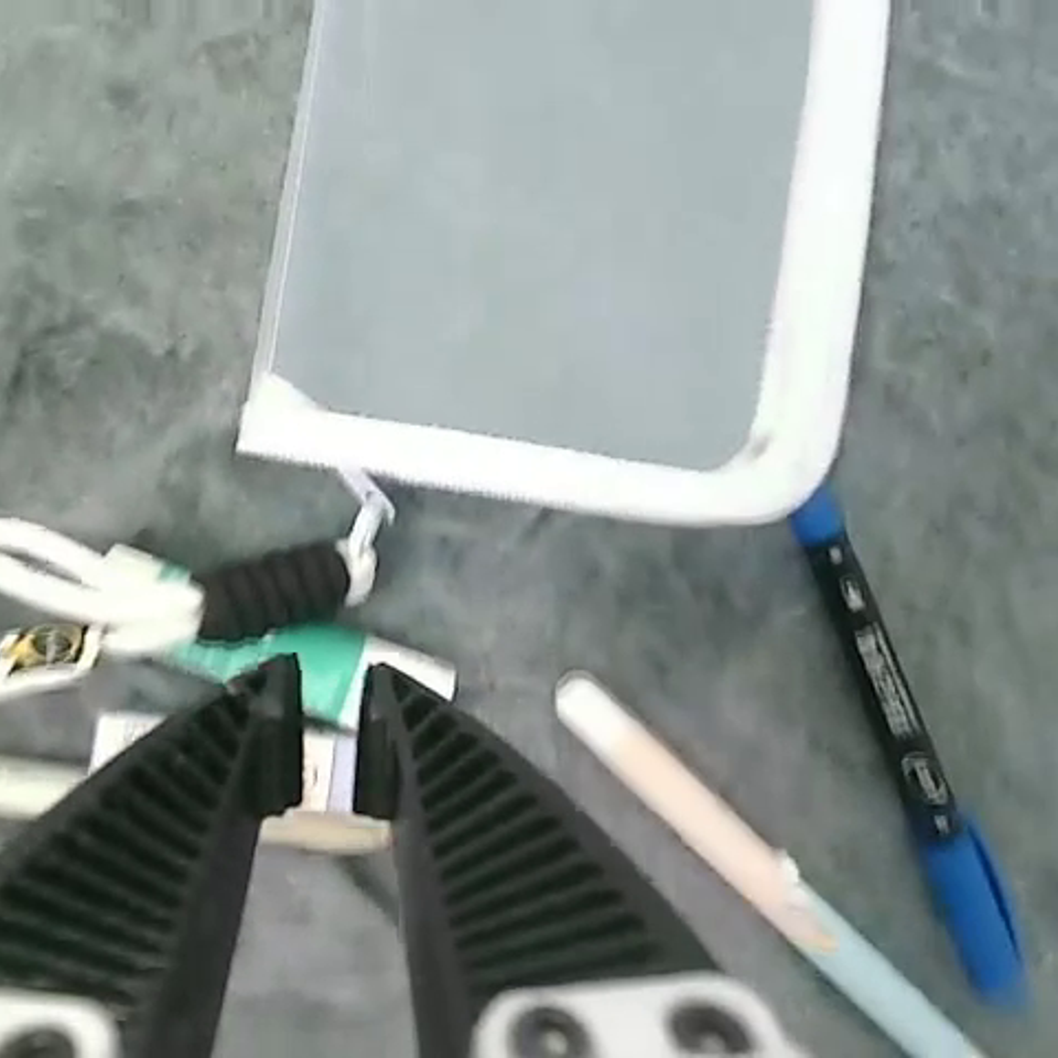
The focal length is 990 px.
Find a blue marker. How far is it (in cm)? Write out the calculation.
Pixel: (904, 752)
Edges: (810, 500), (1012, 1006)
Size in pixels = √((1012 − 810)² + (1006 − 500)²) = 545 px
Physical size ≈ 13.1 cm
Depth = focal length × physical size ÷ size in pixels = 990 × 13.1 ÷ 545 = 23.8 cm
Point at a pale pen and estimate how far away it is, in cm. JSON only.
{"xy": [717, 849], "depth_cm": 22.6}
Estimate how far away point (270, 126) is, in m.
0.230
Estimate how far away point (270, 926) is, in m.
0.228
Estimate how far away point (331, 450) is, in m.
0.229
